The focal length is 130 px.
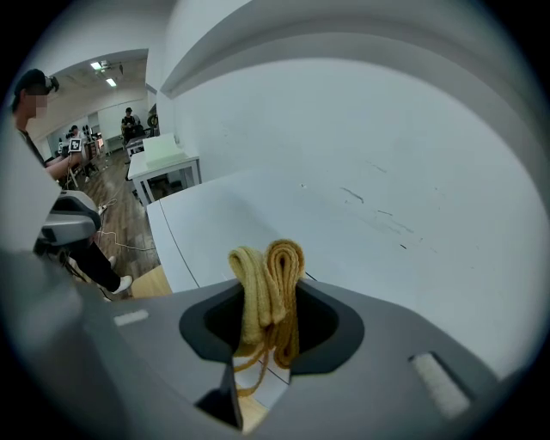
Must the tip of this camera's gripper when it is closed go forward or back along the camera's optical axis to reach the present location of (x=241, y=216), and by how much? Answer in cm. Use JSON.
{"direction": "forward", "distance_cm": 9.5}

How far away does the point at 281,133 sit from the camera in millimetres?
409

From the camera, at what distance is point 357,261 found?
6.36 inches

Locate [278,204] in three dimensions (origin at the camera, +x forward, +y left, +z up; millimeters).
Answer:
(238, -8, 24)

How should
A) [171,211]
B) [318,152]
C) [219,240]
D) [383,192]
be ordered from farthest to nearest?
[318,152], [383,192], [171,211], [219,240]

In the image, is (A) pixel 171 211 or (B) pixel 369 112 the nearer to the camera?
(A) pixel 171 211

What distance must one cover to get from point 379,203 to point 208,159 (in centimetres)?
106.5

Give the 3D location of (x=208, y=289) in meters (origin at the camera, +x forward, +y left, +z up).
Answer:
(0.074, 0.044, -0.048)

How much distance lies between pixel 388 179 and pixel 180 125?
189.8 cm

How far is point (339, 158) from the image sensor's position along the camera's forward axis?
32.2 centimetres

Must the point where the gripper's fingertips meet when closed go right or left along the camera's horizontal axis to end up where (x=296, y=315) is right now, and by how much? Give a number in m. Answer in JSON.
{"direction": "right", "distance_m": 0.024}

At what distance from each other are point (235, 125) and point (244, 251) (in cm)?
67.8

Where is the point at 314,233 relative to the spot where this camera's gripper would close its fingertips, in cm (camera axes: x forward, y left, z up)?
(8.7, -6.7, 2.8)

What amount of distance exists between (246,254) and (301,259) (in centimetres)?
4.1

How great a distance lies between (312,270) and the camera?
5.73 inches

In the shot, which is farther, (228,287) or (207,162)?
(207,162)

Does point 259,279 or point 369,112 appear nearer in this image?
point 259,279

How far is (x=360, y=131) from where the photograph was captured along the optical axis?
0.255 metres

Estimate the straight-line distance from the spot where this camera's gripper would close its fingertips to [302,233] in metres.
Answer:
0.101

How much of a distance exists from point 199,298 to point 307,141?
17.21 inches

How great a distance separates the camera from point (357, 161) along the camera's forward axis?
0.959 ft

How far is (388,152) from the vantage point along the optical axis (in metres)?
0.232

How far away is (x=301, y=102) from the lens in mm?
315

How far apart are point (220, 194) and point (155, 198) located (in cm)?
227.3

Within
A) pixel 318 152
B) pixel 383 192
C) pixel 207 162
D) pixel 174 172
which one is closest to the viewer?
pixel 383 192

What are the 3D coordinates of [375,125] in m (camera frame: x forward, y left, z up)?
(0.225, -0.240, 0.219)

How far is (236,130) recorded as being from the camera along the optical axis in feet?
1.799
